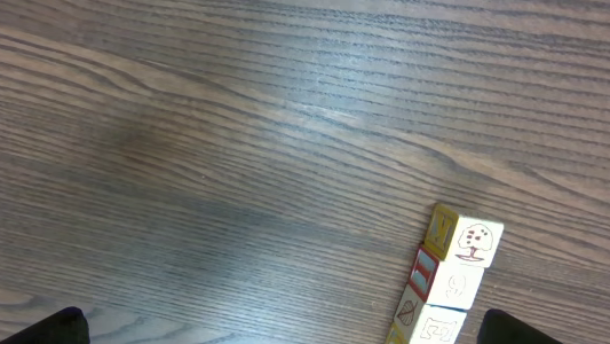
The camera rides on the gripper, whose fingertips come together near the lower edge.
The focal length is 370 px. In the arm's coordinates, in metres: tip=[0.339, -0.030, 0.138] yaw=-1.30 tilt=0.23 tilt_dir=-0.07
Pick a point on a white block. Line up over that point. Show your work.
White block: pixel (429, 323)
Where the gripper would land: (258, 196)
Gap right in the picture ≈ 0.108 m
Gap up in the picture ≈ -0.078 m
Picture right, in the arm's axes = (cos(yaw), sin(yaw)) = (cos(-1.30), sin(-1.30)) = (0.267, -0.964)
Picture up, in the arm's axes = (-sin(yaw), cos(yaw)) = (0.964, 0.267)
Move = gap right · picture right + gap up · picture up = 0.108 · (0.267, -0.964) + (-0.078) · (0.964, 0.267) = (-0.046, -0.125) m
New position = tip + move = (0.339, -0.030) + (-0.046, -0.125) = (0.293, -0.155) m
Distance to move = √((-0.046)² + (-0.125)²) = 0.133 m
Lined up before the move (within 0.02 m)? 0.133 ≥ 0.02, so no
